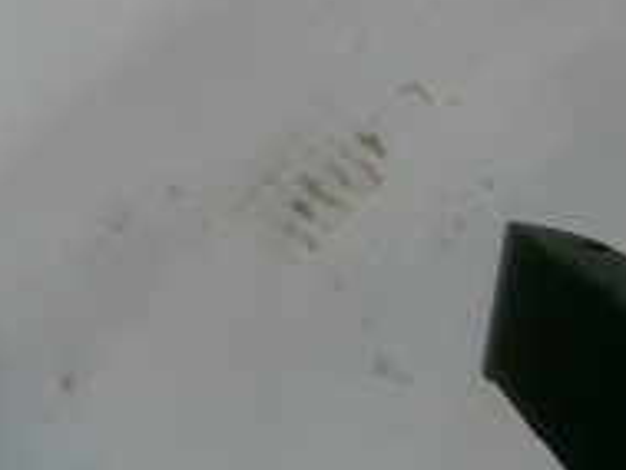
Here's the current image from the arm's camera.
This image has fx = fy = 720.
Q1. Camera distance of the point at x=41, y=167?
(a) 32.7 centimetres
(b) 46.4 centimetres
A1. (a)

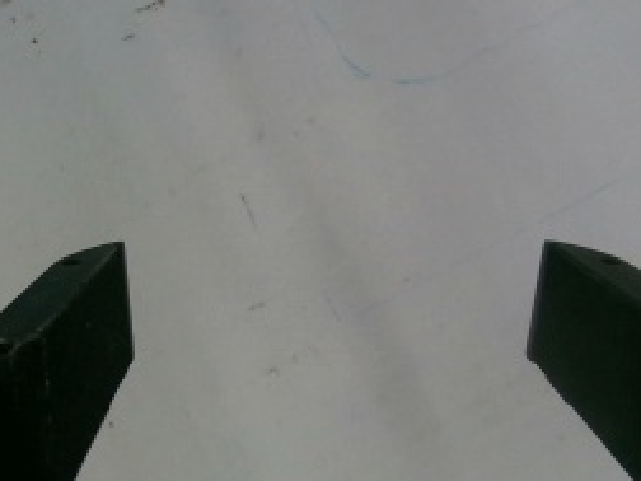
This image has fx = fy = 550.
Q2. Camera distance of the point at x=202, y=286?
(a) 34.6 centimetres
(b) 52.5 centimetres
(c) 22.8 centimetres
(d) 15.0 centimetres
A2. (c)

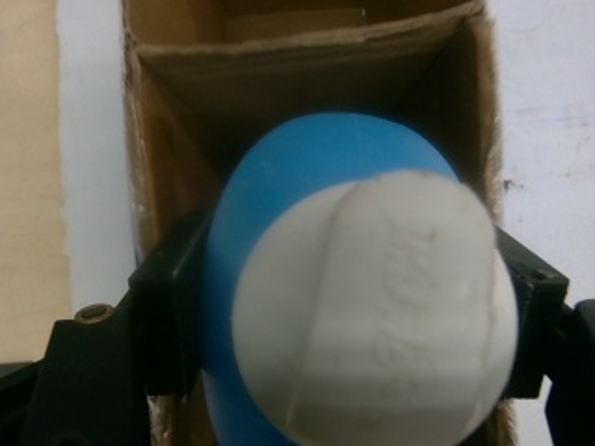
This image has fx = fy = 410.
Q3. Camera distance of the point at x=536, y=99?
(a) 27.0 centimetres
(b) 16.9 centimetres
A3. (a)

